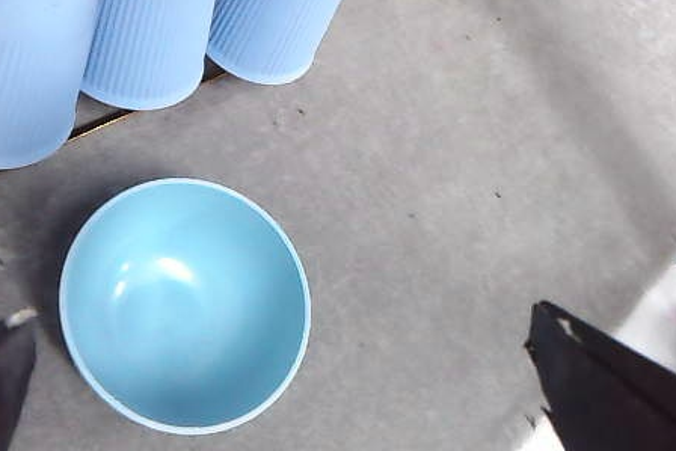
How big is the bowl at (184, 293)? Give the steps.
Real size ≈ 12.0 cm
Edges: (184, 180), (184, 433)
Size in the image = 433 - 180 = 253 px
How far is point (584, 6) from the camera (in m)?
0.693
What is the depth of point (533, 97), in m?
0.592
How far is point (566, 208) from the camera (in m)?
0.543
